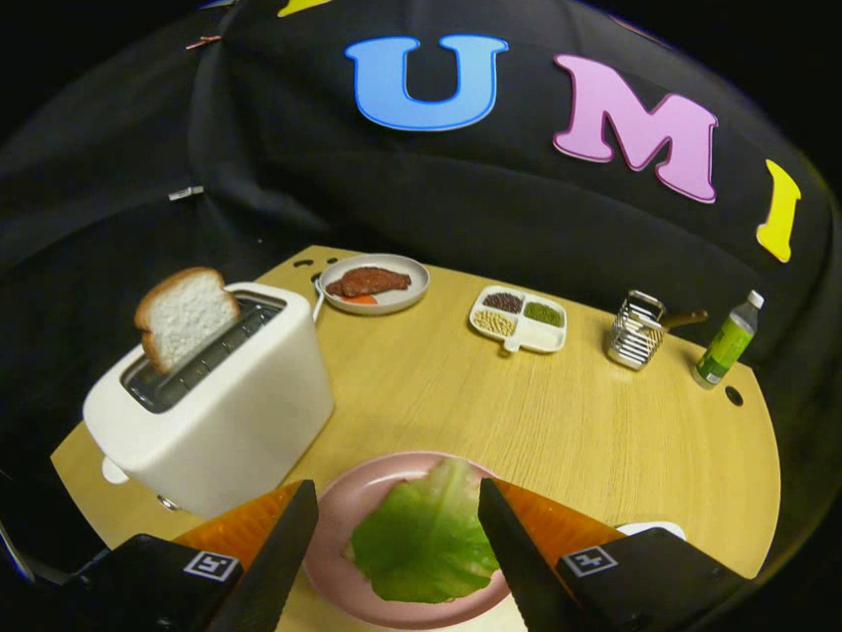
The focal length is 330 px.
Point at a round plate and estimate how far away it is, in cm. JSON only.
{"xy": [396, 300], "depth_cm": 56.3}
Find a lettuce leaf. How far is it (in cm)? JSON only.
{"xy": [418, 548], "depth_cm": 22.1}
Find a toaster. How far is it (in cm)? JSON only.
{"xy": [206, 429], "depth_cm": 18.2}
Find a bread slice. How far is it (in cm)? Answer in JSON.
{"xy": [188, 308], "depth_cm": 21.9}
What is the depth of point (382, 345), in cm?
47.8
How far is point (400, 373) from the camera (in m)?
0.434
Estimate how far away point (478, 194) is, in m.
0.557
